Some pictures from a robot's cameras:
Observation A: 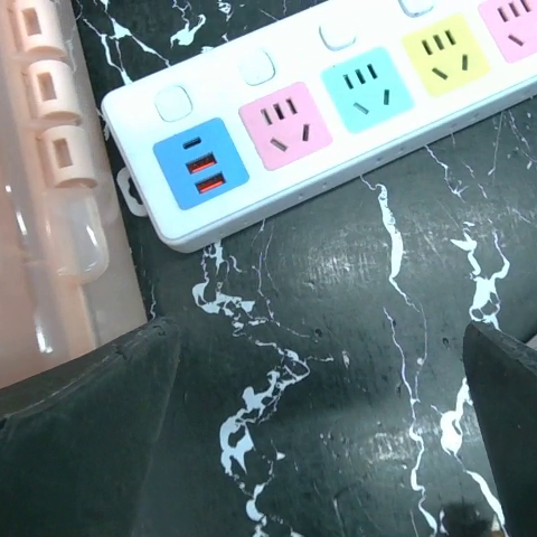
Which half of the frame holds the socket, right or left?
Right.
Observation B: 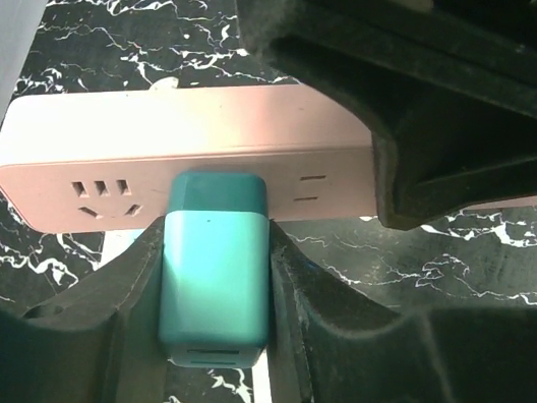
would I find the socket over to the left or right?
Left.
